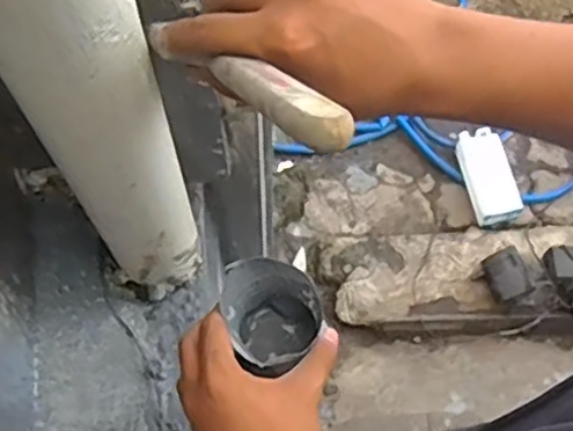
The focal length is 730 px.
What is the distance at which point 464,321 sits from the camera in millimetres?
1485

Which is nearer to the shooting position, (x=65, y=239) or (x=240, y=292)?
(x=240, y=292)

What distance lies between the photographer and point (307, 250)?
1.560 metres

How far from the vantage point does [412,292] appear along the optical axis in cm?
148.4

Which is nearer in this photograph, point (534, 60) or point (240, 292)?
point (534, 60)

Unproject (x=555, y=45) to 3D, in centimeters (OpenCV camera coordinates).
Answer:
(12.8, -8.1, 33.8)

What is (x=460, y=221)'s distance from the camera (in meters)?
1.578

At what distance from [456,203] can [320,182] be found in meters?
0.305

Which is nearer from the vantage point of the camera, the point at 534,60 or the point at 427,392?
the point at 534,60

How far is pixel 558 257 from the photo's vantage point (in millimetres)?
1469

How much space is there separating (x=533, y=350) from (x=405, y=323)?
26.8 centimetres

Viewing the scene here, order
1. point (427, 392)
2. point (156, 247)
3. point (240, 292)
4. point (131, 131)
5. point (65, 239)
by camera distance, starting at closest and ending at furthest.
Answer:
point (131, 131) < point (240, 292) < point (156, 247) < point (65, 239) < point (427, 392)

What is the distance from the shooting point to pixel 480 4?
1.812 m

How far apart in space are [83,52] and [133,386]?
1.262 feet

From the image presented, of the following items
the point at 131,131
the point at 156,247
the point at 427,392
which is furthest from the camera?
the point at 427,392

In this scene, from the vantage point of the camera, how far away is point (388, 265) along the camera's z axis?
151.1cm

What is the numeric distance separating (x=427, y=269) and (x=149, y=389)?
95.0 centimetres

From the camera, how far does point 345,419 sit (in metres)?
1.449

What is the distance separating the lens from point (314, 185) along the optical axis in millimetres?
1626

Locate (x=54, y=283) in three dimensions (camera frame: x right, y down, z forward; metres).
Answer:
(-0.203, 0.059, 0.650)

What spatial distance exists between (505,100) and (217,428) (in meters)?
0.259

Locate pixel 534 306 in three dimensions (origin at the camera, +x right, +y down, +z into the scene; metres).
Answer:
(0.515, 0.188, 1.493)

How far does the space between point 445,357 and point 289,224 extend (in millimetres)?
427
